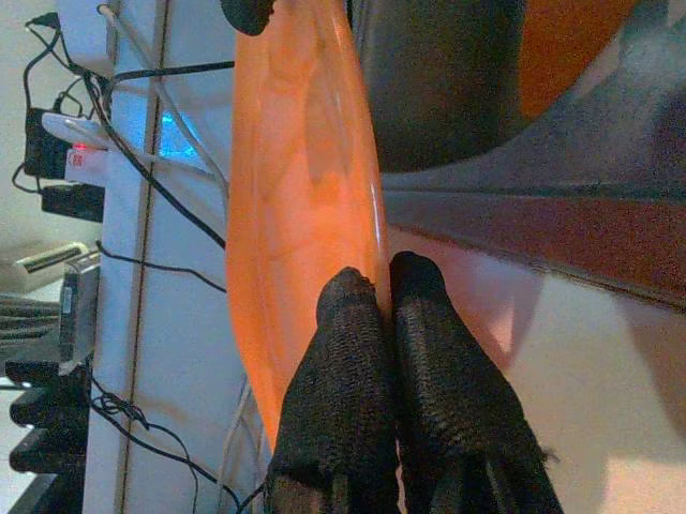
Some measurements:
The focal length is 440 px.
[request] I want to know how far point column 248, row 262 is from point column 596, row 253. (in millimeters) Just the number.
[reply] 193
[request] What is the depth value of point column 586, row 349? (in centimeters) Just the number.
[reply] 11.0
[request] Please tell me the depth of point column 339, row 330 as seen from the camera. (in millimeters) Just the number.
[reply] 73
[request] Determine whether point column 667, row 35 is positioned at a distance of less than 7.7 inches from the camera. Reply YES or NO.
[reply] YES
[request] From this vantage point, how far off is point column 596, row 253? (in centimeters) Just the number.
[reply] 10.2
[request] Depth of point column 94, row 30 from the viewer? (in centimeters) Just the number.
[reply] 40.7
